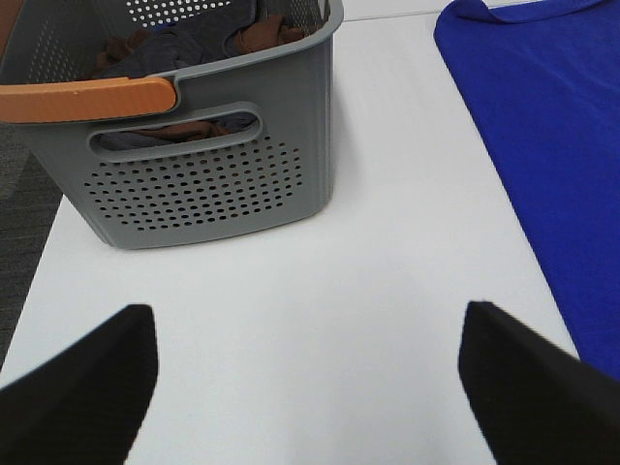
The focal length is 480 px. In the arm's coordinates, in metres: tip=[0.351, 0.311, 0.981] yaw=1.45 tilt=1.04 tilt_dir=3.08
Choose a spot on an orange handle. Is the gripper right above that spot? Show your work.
Orange handle: pixel (87, 97)
Spot straight below the gripper: below the image
Gap right in the image ≈ -0.140 m
Gap up in the image ≈ 0.190 m
Image right, in the arm's axes = (cos(yaw), sin(yaw)) = (cos(1.45), sin(1.45)) = (0.121, 0.993)
Image up, in the arm's axes = (-sin(yaw), cos(yaw)) = (-0.993, 0.121)
Move = gap right × image right + gap up × image up = -0.140 × (0.121, 0.993) + 0.190 × (-0.993, 0.121) = (-0.206, -0.116) m
Goal = tip + move = (0.351, 0.311) + (-0.206, -0.116) = (0.145, 0.195) m
Length of the move = √((-0.206)² + (-0.116)²) = 0.236 m
Lined up (within 0.02 m)? 0.236 ≥ 0.02, so no
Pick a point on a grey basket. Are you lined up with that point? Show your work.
Grey basket: pixel (203, 185)
Spot straight below the gripper: below the image
Gap right in the image ≈ -0.096 m
Gap up in the image ≈ 0.206 m
Image right, in the arm's axes = (cos(yaw), sin(yaw)) = (cos(1.45), sin(1.45)) = (0.121, 0.993)
Image up, in the arm's axes = (-sin(yaw), cos(yaw)) = (-0.993, 0.121)
Move = gap right × image right + gap up × image up = -0.096 × (0.121, 0.993) + 0.206 × (-0.993, 0.121) = (-0.216, -0.070) m
Goal = tip + move = (0.351, 0.311) + (-0.216, -0.070) = (0.135, 0.241) m
Length of the move = √((-0.216)² + (-0.070)²) = 0.227 m
Lined up (within 0.02 m)? 0.227 ≥ 0.02, so no
